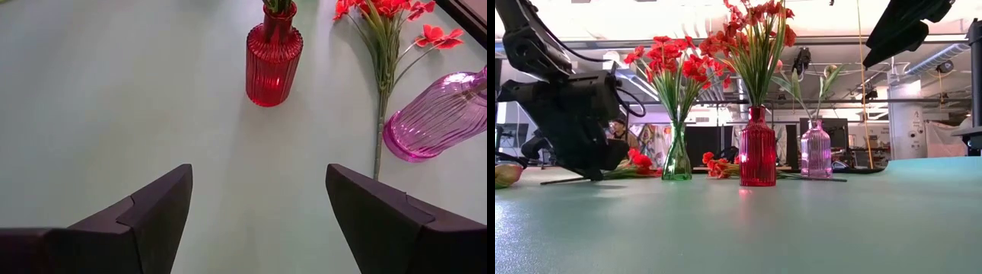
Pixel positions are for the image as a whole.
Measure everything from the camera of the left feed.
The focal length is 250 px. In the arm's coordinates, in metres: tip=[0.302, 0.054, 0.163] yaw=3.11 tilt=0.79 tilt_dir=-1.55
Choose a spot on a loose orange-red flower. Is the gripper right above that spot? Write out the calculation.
Loose orange-red flower: pixel (384, 68)
Where the gripper would land: (260, 220)
Error right in the image: about 0.174 m
Error up in the image: about 0.194 m
Image right, in the arm's axes = (cos(yaw), sin(yaw)) = (cos(3.11), sin(3.11)) = (-1.000, 0.032)
Image up, in the arm's axes = (-sin(yaw), cos(yaw)) = (-0.032, -1.000)
Move = error right * image right + error up * image up = 0.174 * (-1.000, 0.032) + 0.194 * (-0.032, -1.000) = (-0.180, -0.188) m
Target = tip + move = (0.302, 0.054) + (-0.180, -0.188) = (0.122, -0.134) m
Distance to move = sqrt((-0.180)^2 + (-0.188)^2) = 0.260 m
Lined up (within 0.02 m)? 0.260 >= 0.02, so no
